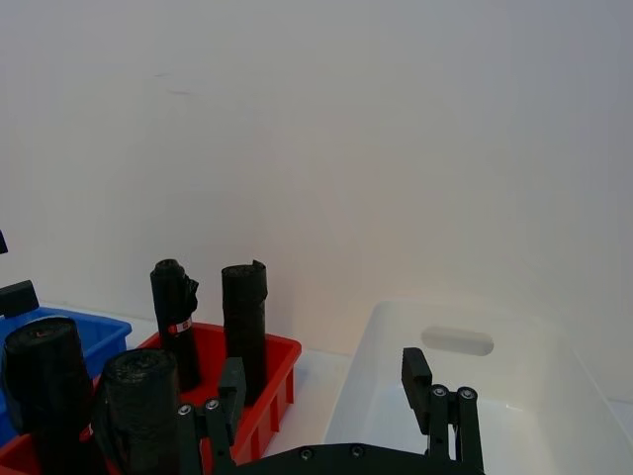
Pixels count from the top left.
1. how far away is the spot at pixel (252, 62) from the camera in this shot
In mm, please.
~476 millimeters
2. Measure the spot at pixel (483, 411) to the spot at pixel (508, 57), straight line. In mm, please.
~383 millimeters
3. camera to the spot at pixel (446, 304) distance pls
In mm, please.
~489 millimeters
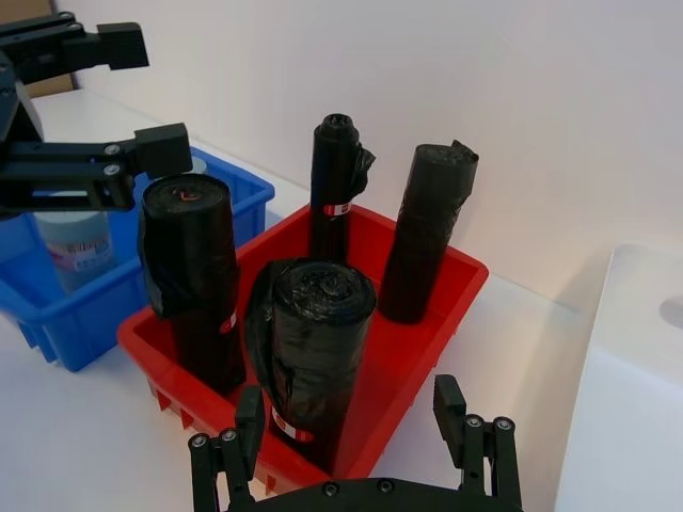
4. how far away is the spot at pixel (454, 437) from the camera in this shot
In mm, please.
~137 millimeters
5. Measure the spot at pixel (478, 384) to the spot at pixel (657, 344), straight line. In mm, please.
~162 millimeters
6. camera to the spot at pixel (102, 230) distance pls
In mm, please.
~346 millimeters
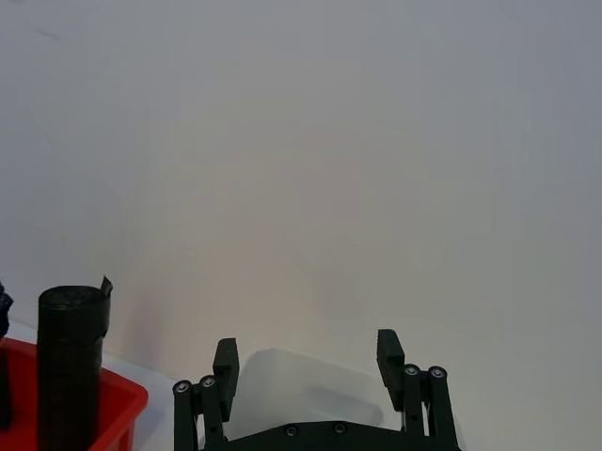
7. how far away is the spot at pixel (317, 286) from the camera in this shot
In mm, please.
~373 millimeters
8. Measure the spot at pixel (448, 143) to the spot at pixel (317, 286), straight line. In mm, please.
~180 millimeters
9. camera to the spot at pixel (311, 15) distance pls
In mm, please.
~306 millimeters
